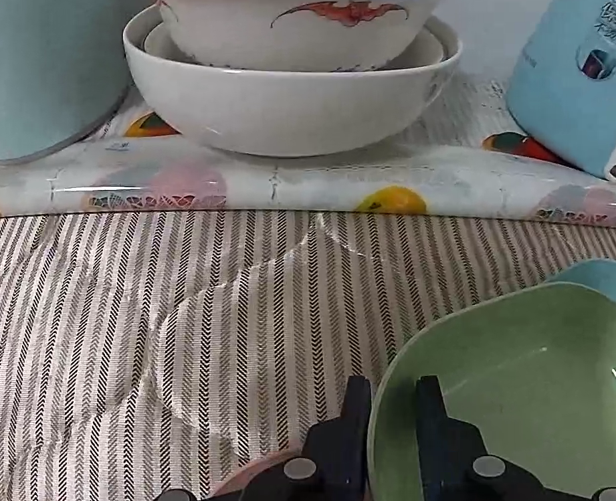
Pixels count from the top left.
(1) Determine whether the green plate near column 538, row 409 is positioned at a distance of less than 60 mm from the camera. Yes or no?
Solution: No.
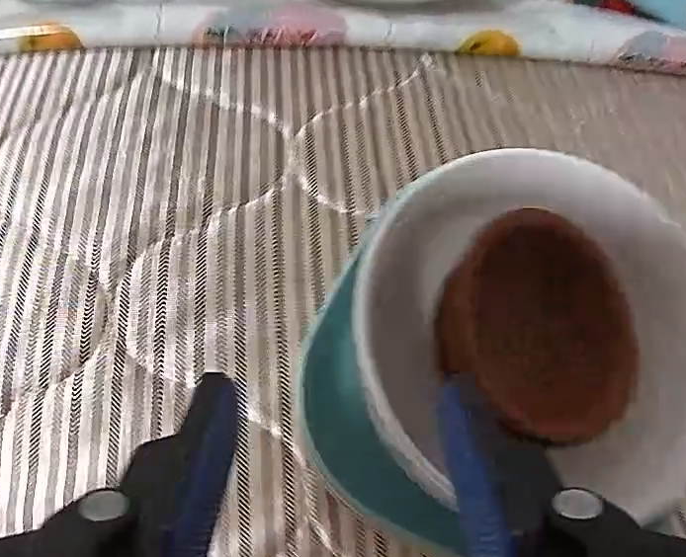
(2) Determine whether the striped quilt near column 33, row 259 is positioned at a distance of less than 420 mm from the camera. Yes or no?
Solution: Yes.
